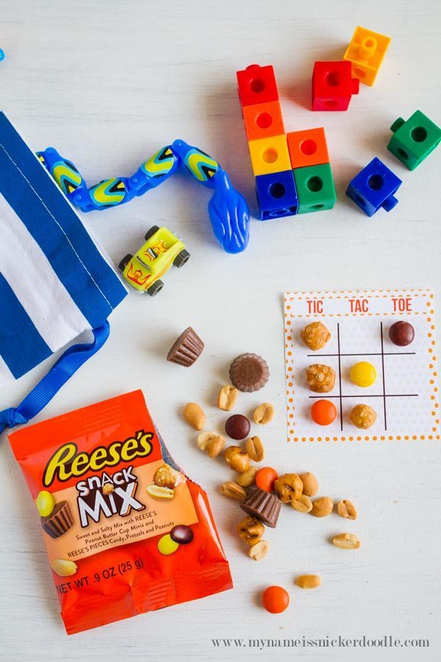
**Question:** Judging by the image, how wide do you think the reese's snack mix package seen at <117, 514> is, in mm? Use a full sentence.
**Answer:** A gripper closing on the reese's snack mix package seen at <117, 514> needs an opening of about 79 mm.

**Question:** How wide do my fingers need to spread to hold the green snap cube seen at <314, 188>, in mm? Use a full sentence.
**Answer:** From the image, the width of the green snap cube seen at <314, 188> is estimated at 19 mm.

**Question:** Depth estimate for the reese's snack mix package seen at <117, 514>, please. Measure in mm. Use a full sentence.
**Answer:** In camera coordinates, the reese's snack mix package seen at <117, 514> has a depth of 482 mm.

**Question:** Does the width of the snap cube toy seen at <366, 54> exceed 30 mm? Write 1 for yes and 0 for no.
**Answer:** 0

**Question:** Any idea how wide the blue bendable snake toy seen at <154, 175> is, in mm? Use a full sentence.
**Answer:** The blue bendable snake toy seen at <154, 175> is approximately 24 mm in width.

**Question:** What's the red snap cube seen at <333, 85>'s width, in mm? Use a full sentence.
**Answer:** Side to side, the width of the red snap cube seen at <333, 85> is about 23 mm.

